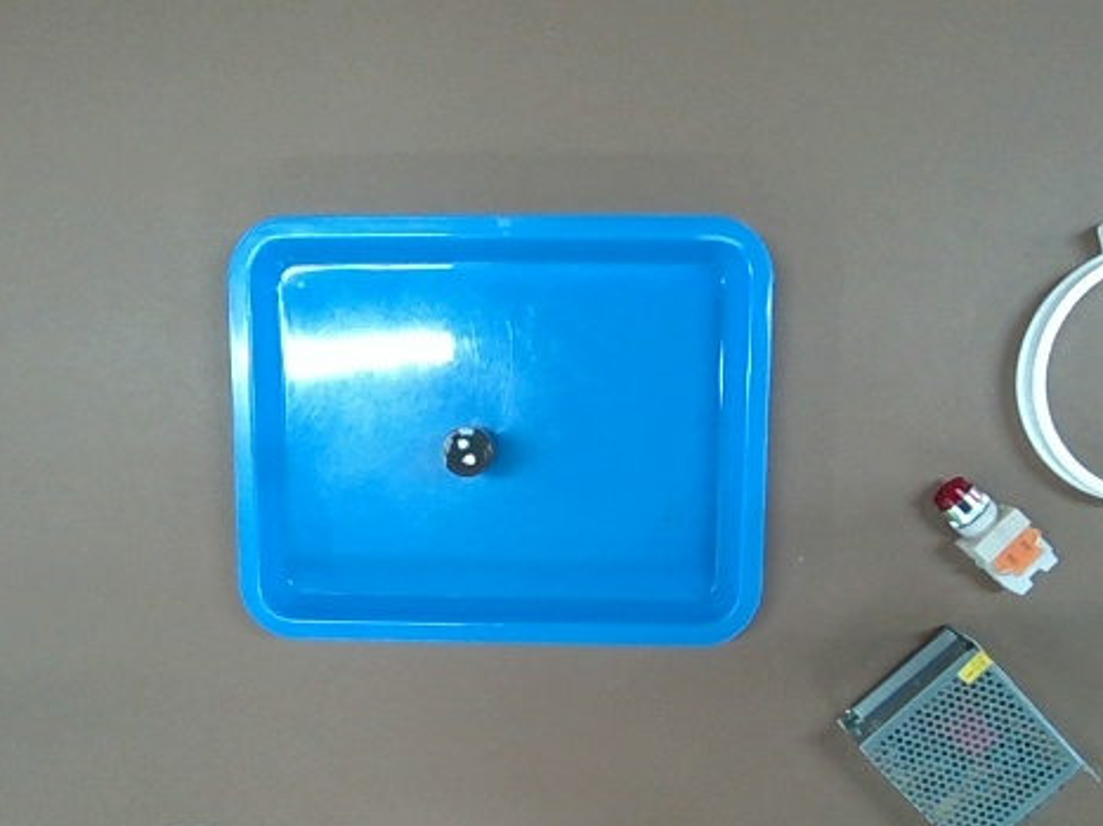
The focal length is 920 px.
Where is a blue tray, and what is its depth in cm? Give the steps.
Pixel: (601, 345)
Edge pixels: (235, 429), (766, 429)
Size in pixels = 766 − 235 = 531 px
Real size ≈ 33.1 cm
Depth = focal length × real size / size in pixels = 920 × 33.1 / 531 = 57.3 cm
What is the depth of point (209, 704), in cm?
62.5
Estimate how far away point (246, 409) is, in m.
0.57
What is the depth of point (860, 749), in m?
0.58
